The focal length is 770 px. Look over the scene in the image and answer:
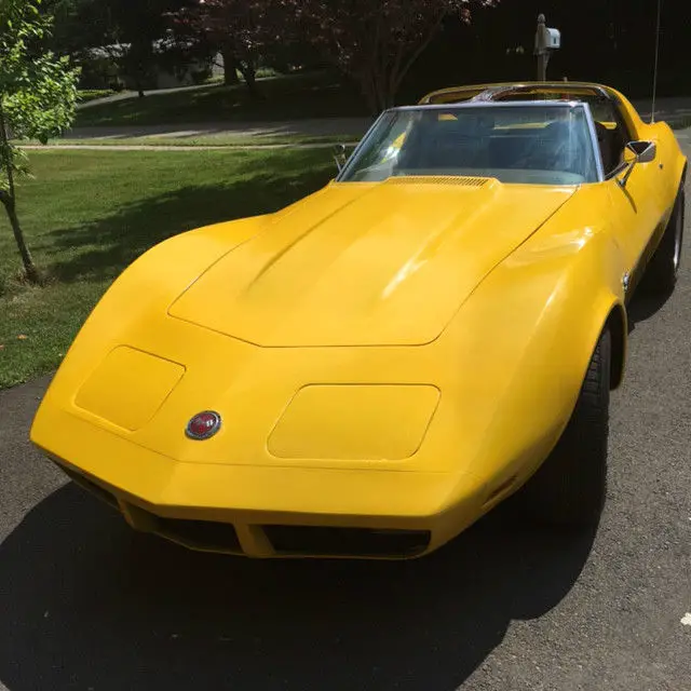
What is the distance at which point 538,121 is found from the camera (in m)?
3.74

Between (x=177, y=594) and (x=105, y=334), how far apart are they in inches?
37.7

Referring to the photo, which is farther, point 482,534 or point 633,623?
point 482,534

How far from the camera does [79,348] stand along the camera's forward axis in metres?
2.78

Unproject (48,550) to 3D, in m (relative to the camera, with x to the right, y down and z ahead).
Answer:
(-1.09, 0.75, 2.82)

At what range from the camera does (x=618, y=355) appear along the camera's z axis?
9.56 feet

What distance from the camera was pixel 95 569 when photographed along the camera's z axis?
8.82 ft

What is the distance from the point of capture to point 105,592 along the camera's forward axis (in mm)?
2561

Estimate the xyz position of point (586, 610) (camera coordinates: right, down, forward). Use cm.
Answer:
(73, 80, 233)

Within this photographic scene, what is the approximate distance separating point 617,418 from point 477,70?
26.3 metres

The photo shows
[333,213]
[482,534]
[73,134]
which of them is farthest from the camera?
[73,134]

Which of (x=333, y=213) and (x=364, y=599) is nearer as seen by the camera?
(x=364, y=599)

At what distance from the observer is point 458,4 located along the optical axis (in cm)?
855

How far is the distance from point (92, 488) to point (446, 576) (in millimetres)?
1175

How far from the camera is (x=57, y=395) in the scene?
2582 mm

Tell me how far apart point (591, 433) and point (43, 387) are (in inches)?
124

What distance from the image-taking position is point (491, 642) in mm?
2238

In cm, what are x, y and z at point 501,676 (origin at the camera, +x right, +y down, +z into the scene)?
(43, 91, 212)

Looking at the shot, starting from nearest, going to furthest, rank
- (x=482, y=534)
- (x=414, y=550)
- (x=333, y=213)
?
(x=414, y=550), (x=482, y=534), (x=333, y=213)

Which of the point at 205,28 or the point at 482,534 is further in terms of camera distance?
the point at 205,28

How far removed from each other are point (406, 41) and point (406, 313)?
7.39 meters

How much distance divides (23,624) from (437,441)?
1.46 metres

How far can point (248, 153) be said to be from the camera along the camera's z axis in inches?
549
